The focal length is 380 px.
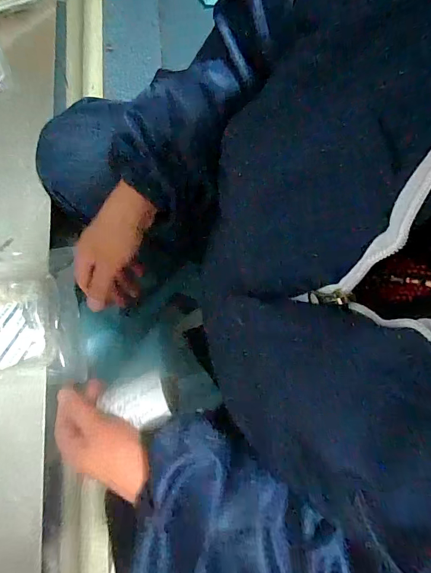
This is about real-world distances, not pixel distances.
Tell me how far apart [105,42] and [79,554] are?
45.43 inches

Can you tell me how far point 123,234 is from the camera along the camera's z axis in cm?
38.0

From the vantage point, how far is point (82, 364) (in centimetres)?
44.7

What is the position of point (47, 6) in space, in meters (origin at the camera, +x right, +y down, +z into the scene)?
(-0.265, -0.439, 0.505)

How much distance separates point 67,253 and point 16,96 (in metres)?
0.251

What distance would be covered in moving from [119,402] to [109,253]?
16.2cm

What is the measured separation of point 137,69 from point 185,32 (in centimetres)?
17.1

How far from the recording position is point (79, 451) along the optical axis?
39.0 cm

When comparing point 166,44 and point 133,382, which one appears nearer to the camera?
point 133,382

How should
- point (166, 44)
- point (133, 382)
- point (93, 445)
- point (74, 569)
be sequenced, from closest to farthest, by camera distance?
point (93, 445)
point (133, 382)
point (74, 569)
point (166, 44)

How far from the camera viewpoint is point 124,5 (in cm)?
91.6

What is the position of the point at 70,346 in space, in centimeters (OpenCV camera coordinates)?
(-17.2, 6.7, 44.5)

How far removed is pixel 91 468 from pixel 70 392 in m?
0.083

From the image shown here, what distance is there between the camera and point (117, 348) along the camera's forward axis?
1.426 feet

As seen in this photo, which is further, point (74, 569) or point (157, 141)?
point (74, 569)

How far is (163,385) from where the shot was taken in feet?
1.362

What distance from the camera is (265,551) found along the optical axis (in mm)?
332

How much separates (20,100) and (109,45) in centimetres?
58.5

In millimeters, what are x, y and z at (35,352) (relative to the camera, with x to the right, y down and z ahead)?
(-214, 75, 444)

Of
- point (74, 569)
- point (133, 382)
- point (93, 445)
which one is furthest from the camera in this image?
point (74, 569)

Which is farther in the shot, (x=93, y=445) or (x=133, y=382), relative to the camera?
(x=133, y=382)

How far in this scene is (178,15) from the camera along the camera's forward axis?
982 mm

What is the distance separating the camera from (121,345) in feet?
1.419
